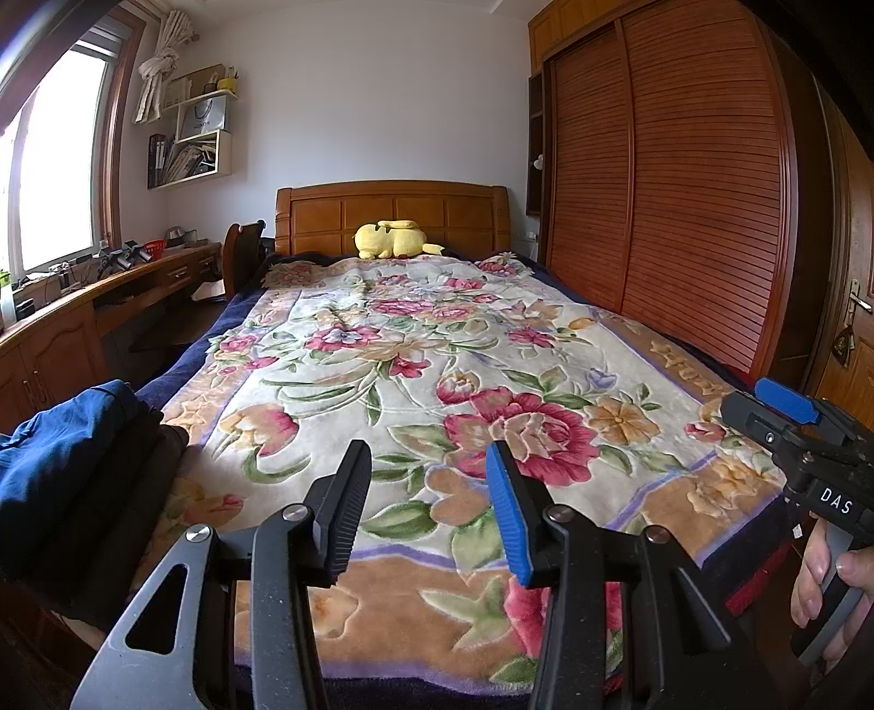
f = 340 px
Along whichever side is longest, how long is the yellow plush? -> Around 37 centimetres long.
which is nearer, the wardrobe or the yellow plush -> I'd say the wardrobe.
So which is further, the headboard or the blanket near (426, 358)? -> The headboard.
